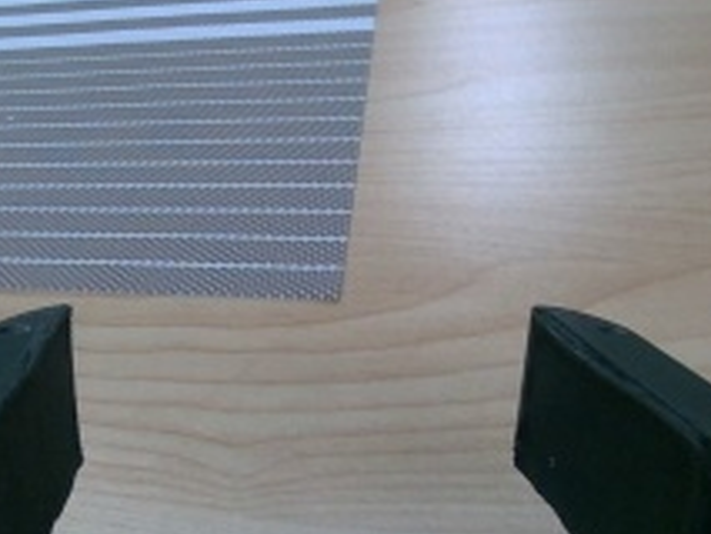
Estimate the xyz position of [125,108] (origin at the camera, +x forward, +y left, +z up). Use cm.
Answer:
(28.9, 9.4, 6.5)

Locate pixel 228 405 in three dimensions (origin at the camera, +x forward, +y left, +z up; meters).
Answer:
(0.189, 0.034, -0.037)

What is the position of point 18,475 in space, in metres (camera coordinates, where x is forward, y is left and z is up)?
(0.074, 0.037, -0.023)

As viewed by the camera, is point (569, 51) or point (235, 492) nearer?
point (235, 492)

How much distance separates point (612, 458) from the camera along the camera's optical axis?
0.085 metres

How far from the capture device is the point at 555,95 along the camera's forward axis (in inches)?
10.84

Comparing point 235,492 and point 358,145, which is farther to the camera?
point 358,145

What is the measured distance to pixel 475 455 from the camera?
17.7 cm

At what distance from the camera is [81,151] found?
0.887 ft

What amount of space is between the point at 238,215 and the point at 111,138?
0.074 m

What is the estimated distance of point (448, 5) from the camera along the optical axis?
327 mm

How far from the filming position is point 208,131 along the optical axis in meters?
0.273

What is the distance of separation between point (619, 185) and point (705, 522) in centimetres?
18.1

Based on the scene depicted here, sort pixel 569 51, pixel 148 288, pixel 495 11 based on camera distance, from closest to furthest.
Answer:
pixel 148 288 < pixel 569 51 < pixel 495 11

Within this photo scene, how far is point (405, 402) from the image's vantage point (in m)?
0.188

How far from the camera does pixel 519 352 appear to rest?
0.198 m

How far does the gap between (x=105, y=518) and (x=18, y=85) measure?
22.0 cm

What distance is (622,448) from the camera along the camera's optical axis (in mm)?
84

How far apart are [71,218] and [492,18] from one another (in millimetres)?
190

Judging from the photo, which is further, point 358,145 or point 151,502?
point 358,145

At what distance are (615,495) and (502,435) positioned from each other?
0.098 m

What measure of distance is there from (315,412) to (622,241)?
10.3 cm

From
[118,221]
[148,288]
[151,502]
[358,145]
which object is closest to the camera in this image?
[151,502]
